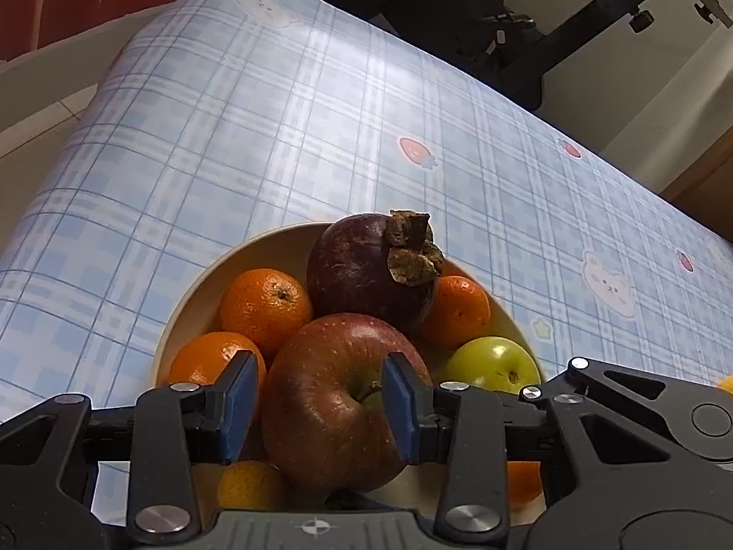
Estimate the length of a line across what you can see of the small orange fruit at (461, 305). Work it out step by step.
Actual size ≈ 3.4 cm
Edge pixels: (447, 348), (470, 279)
Size in the image = √((470 − 447)² + (348 − 279)²) = 73 px
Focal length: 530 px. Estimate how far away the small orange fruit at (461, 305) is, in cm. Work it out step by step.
Distance = focal length × actual size / size in the image = 530 × 3.4 / 73 = 24.7 cm
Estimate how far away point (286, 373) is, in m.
0.148
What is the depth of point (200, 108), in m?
0.288
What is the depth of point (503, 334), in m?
0.246
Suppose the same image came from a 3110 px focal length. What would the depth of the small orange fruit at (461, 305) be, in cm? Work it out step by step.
Distance = focal length × actual size / size in the image = 3110 × 3.4 / 73 = 144.8 cm
